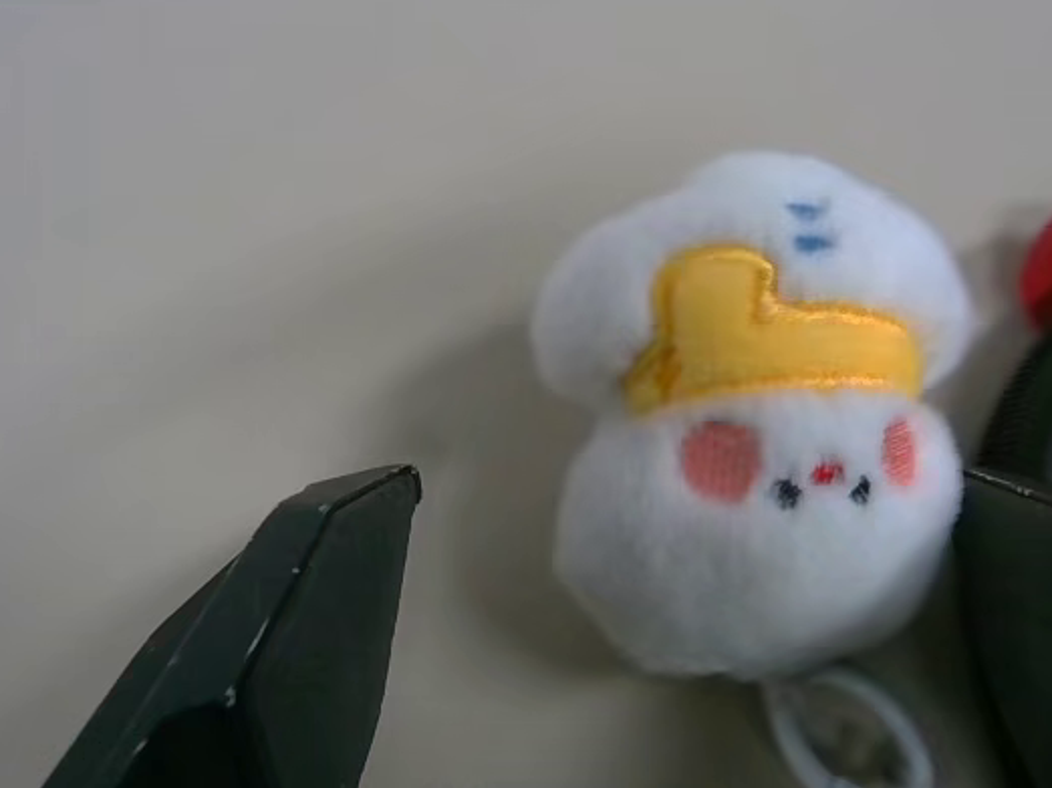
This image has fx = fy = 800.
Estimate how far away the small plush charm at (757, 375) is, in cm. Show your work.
Real span ~ 6.2 cm
Edges: (735, 156), (787, 672)
Span in the image = sqrt((787 - 735)**2 + (672 - 156)**2) = 519 px
Distance = focal length * real span / span in the image = 800 * 6.2 / 519 = 9.6 cm
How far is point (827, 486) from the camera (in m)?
0.09
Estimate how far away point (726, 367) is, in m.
0.09
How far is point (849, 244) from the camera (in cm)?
9.0
